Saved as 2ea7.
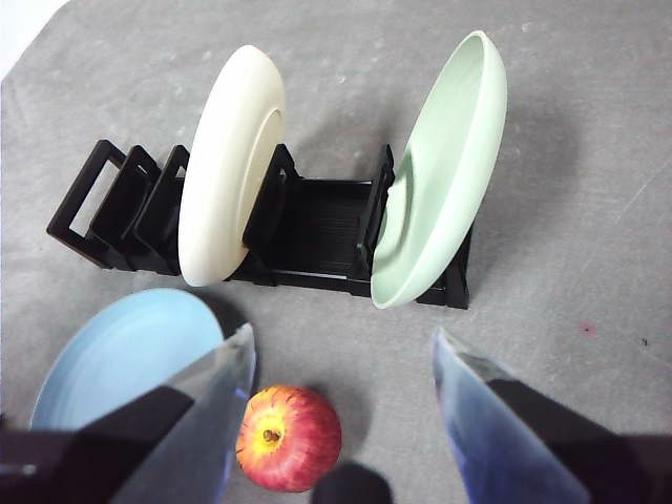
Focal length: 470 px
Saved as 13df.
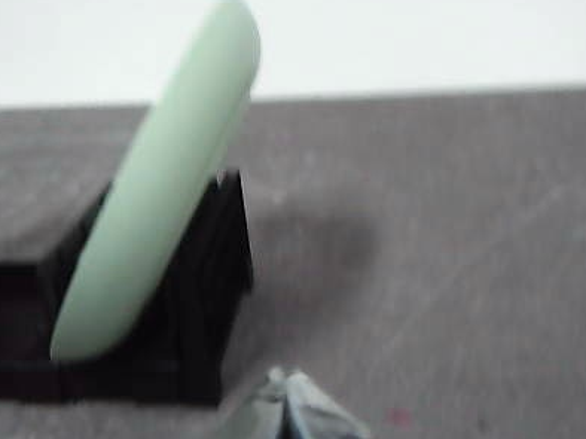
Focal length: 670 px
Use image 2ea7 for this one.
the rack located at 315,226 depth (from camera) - 464 mm
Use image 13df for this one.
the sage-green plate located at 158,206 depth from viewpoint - 245 mm
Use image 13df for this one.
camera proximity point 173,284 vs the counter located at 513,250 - point 173,284
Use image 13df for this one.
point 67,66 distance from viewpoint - 810 mm
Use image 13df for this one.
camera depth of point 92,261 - 239 mm
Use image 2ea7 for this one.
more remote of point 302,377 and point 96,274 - point 96,274
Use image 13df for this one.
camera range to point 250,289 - 415 mm
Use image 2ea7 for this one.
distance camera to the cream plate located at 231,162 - 311 mm
